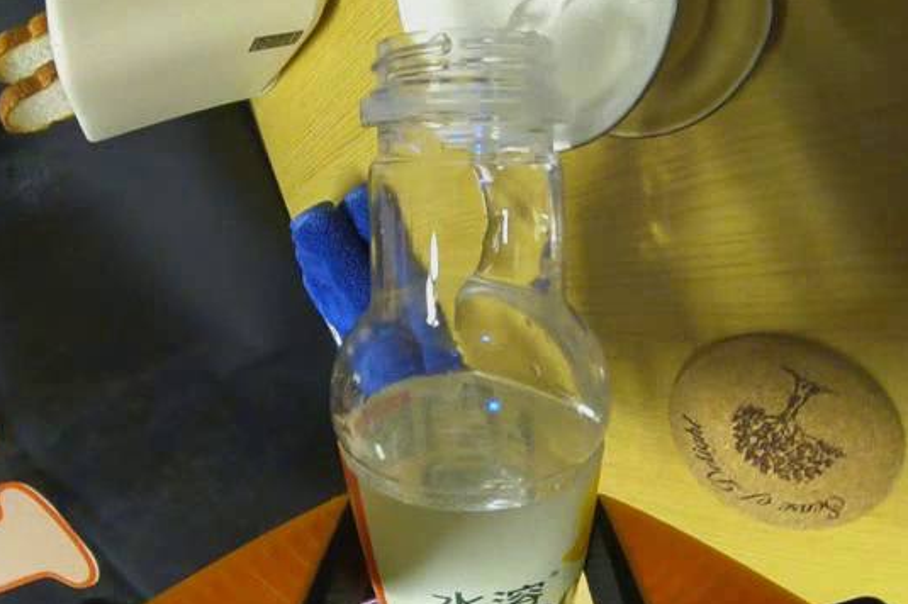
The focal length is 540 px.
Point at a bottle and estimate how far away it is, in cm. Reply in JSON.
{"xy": [469, 382], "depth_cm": 8.9}
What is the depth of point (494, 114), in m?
0.083
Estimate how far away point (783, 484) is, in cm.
15.7
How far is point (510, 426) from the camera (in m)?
0.089
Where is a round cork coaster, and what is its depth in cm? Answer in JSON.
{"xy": [786, 425], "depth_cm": 15.0}
